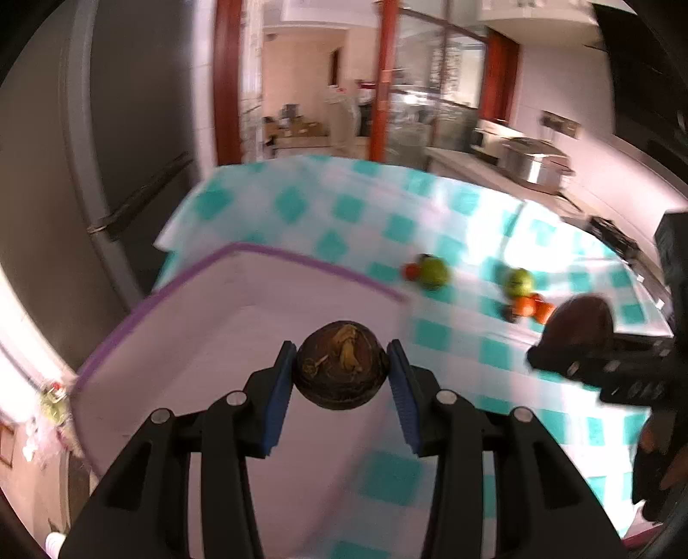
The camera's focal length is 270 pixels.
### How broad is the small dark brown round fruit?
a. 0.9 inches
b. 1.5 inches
b

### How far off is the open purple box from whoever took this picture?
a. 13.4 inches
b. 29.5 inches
a

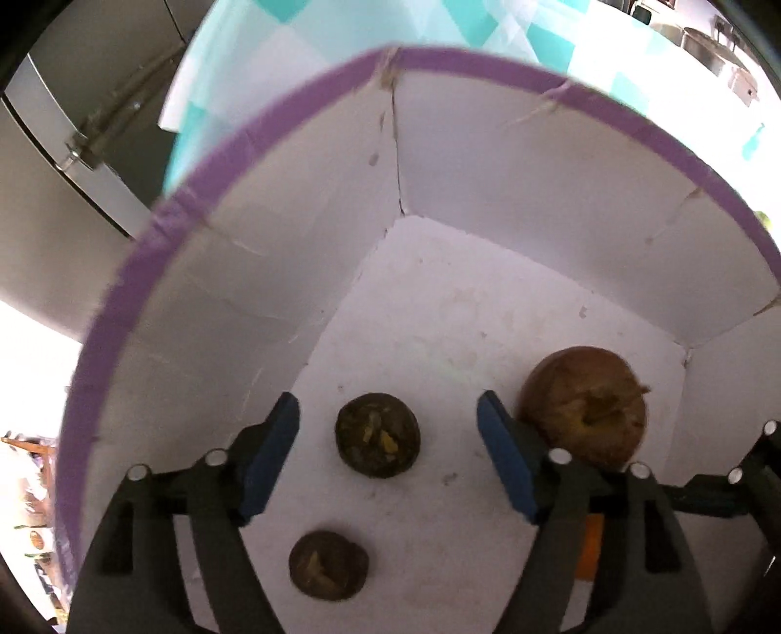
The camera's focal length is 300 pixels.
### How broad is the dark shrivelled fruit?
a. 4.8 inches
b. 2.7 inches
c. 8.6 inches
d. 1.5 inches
d

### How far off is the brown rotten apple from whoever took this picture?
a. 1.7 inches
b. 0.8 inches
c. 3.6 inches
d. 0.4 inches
c

